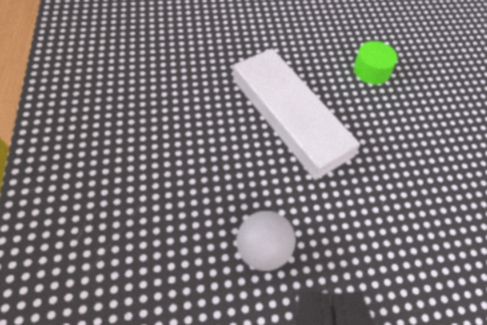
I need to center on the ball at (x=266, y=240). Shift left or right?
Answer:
Left.
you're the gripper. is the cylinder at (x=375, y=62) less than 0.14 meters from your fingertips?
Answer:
No.
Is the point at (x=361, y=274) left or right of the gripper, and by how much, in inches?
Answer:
Right 1.7 inches.
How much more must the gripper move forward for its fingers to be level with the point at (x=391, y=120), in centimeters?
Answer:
Approximately 29.5 centimeters.
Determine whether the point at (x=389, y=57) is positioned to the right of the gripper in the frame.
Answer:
Yes.
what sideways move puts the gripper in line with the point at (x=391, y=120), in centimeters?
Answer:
Right 8.9 centimeters.
